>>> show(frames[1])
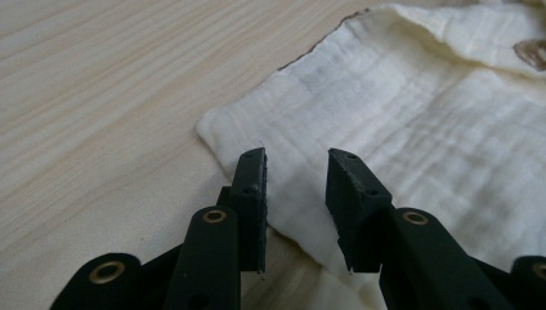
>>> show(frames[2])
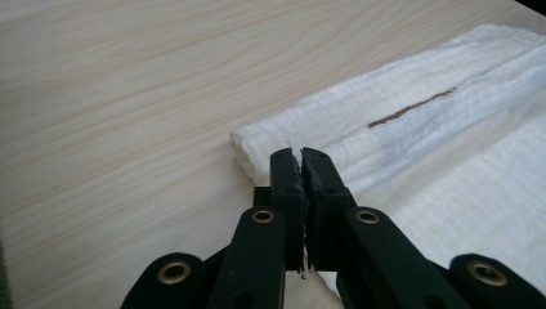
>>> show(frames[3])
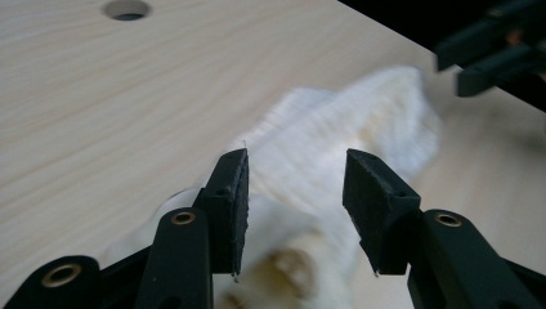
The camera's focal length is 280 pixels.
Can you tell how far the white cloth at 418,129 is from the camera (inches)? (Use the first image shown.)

5.2 inches.

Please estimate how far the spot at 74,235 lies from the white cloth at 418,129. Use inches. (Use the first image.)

6.0 inches.

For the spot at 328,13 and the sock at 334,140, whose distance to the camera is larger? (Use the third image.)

The spot at 328,13.

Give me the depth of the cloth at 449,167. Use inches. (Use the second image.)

7.3 inches.

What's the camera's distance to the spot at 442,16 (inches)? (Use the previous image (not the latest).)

11.4 inches.

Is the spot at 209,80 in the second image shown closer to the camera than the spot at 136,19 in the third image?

Yes.

